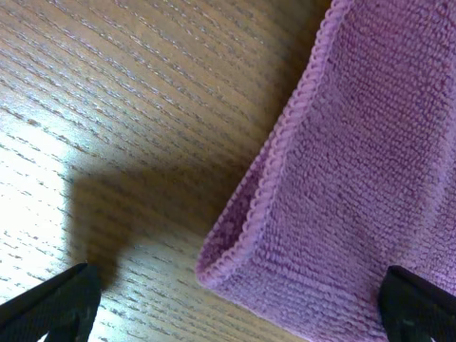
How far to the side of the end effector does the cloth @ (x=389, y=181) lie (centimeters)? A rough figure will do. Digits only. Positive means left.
-5
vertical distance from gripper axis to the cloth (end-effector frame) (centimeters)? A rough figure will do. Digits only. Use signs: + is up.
3
